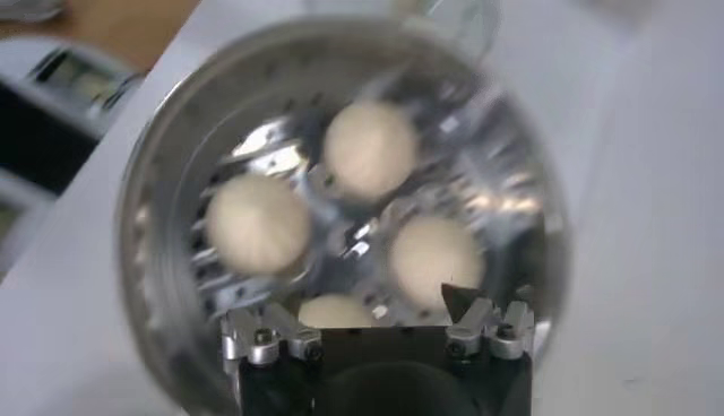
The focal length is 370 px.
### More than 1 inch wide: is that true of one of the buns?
Yes

